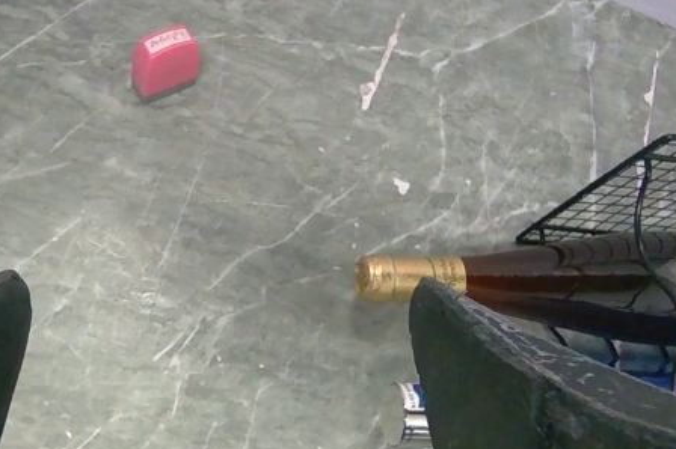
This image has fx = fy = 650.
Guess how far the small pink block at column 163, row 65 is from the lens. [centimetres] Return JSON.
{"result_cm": 42.6}
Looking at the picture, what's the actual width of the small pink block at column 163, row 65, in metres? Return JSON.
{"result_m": 0.047}
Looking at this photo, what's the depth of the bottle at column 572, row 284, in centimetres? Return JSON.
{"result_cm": 39.1}
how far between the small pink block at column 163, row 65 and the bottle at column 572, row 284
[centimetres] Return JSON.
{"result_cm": 28.9}
